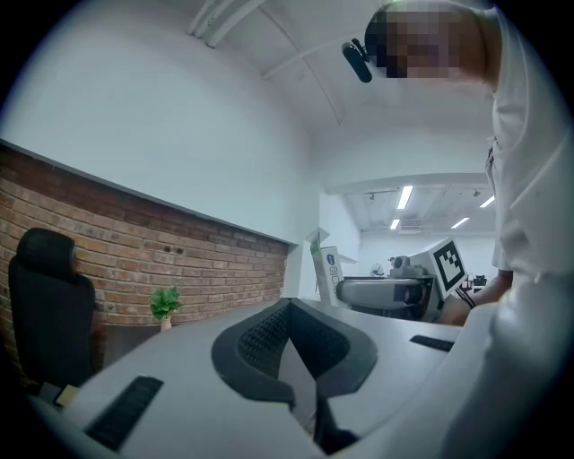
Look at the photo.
How far is point <315, 160> from me, looking through this camera, in centimeters? Roughly is fine.
Answer: Estimated at 174 centimetres.
How far is point <349, 227> from me, looking through this camera, in centimeters? Roughly is fine.
Answer: Estimated at 387 centimetres.
How far is point <257, 223> from me, looking through this camera, in centimeters? Roughly is fine.
Answer: Estimated at 100 centimetres.
How far is point <352, 226> from me, looking through this camera, in centimeters? Roughly is fine.
Answer: Estimated at 426 centimetres.
How far is point <244, 282> from me, looking through this camera, in centimeters? Roughly is fine.
Answer: Estimated at 103 centimetres.
